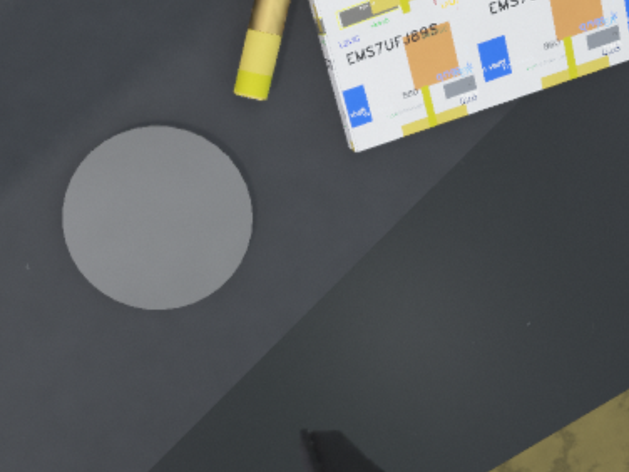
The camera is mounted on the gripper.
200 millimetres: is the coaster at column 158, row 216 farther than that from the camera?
Yes.
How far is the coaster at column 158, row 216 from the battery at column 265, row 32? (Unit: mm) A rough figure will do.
They're about 91 millimetres apart.
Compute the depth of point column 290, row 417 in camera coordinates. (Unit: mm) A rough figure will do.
It's about 374 millimetres away.
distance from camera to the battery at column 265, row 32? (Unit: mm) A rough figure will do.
Estimated at 304 millimetres.
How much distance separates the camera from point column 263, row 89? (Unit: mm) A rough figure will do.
It's about 311 millimetres away.
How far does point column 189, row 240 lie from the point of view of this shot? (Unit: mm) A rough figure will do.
Maybe 333 millimetres.
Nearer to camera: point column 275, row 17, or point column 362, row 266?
Pretty sure it's point column 275, row 17.
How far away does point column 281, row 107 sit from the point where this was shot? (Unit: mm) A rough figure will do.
It's roughly 328 millimetres from the lens.
